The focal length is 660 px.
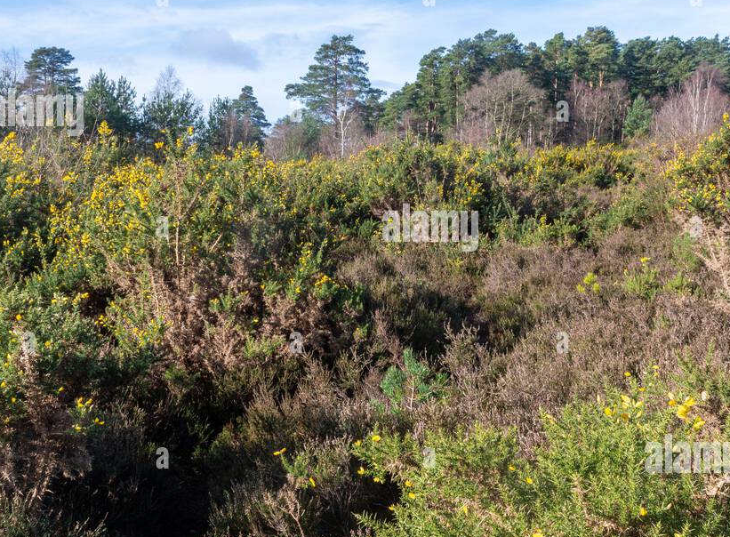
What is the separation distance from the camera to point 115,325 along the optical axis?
230 inches

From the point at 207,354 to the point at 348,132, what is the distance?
3321cm

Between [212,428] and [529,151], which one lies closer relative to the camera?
[212,428]

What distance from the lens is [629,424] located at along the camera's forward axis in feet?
8.50

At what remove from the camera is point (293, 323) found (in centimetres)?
561

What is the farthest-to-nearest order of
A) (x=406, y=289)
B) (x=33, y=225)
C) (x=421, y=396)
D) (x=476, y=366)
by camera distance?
(x=33, y=225) → (x=406, y=289) → (x=476, y=366) → (x=421, y=396)

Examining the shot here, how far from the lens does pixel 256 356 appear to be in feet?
17.6

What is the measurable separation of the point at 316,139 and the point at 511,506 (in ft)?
117

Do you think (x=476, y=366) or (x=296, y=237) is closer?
(x=476, y=366)

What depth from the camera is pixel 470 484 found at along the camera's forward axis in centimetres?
259

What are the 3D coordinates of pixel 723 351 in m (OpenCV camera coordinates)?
(2.53, 0.59, 4.44)

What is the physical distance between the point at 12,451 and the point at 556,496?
2.65m

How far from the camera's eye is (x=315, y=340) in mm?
5670

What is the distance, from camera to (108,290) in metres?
6.51

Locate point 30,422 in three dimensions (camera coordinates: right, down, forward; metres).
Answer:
(-1.72, 0.80, 3.62)

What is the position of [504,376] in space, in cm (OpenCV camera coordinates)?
(106, 82, 494)

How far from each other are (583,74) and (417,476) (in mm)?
43676

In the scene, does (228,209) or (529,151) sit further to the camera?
(529,151)

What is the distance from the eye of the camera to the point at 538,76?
4023 centimetres

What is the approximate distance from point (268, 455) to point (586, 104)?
127 ft

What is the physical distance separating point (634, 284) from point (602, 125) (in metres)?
34.8

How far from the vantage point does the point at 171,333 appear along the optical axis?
17.7 feet

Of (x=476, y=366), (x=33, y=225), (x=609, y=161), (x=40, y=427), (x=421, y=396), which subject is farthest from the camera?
(x=609, y=161)
